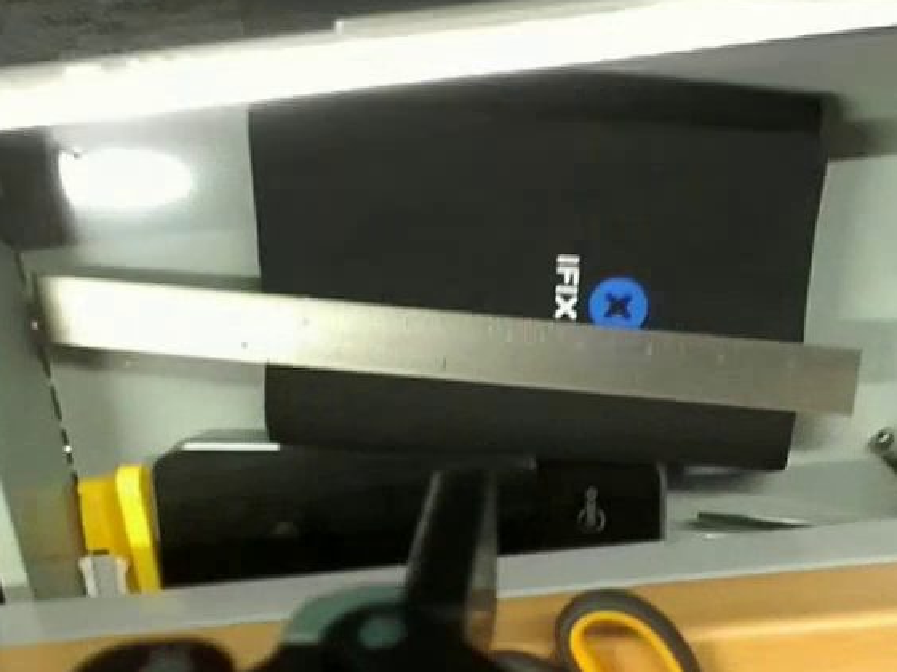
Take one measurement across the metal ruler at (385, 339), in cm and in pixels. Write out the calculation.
Physical size ≈ 30.3 cm
Edge pixels: (41, 308), (855, 382)
Apparent size = √((855 − 41)² + (382 − 308)²) = 817 px
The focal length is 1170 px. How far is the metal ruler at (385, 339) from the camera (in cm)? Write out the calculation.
Depth = focal length × physical size / apparent size = 1170 × 30.3 / 817 = 43.4 cm
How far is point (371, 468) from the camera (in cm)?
44.7
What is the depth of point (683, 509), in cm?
47.2
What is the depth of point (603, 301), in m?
0.422
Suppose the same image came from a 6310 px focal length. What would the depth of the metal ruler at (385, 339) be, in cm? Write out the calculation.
Depth = focal length × physical size / apparent size = 6310 × 30.3 / 817 = 234.0 cm
